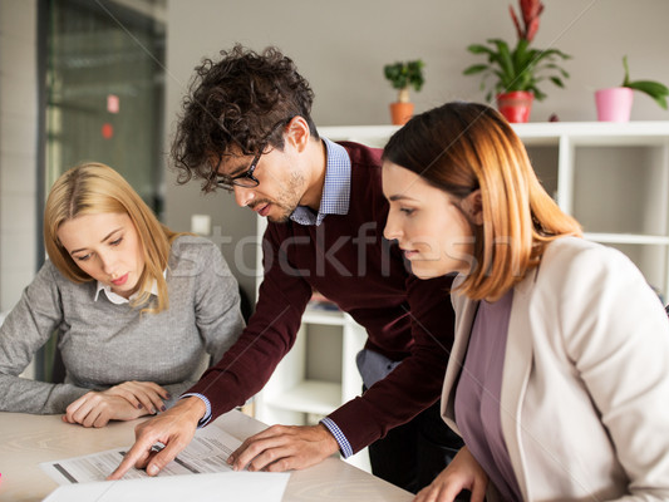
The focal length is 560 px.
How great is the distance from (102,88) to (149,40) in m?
0.40

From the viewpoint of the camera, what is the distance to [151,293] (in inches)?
55.6

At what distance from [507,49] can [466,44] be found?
311mm

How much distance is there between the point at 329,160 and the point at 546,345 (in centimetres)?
62

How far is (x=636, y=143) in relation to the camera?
6.72ft

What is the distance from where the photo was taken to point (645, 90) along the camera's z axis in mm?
1910

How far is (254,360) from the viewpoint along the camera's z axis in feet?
3.89

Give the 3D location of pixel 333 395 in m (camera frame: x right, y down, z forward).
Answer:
(-0.01, 0.64, 2.48)

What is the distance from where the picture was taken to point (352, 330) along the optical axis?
2.27 metres

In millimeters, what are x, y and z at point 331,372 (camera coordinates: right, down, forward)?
(-12, 586, 2700)

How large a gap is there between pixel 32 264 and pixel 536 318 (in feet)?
10.4

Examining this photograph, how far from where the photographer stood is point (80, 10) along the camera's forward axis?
3192 mm

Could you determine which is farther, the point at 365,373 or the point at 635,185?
the point at 635,185

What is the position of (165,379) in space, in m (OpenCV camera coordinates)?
(-0.42, 0.32, 1.40)

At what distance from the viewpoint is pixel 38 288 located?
1434 millimetres

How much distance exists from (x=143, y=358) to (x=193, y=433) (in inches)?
19.5

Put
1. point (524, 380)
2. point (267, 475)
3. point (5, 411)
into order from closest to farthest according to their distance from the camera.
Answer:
point (524, 380), point (267, 475), point (5, 411)

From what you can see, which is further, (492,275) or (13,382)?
(13,382)

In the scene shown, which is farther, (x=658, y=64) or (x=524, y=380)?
(x=658, y=64)

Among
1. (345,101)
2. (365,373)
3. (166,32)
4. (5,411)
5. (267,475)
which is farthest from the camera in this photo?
(166,32)

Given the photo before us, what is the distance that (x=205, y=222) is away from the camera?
2802 mm

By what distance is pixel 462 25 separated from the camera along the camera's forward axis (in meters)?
2.31

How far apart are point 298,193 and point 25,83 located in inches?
103
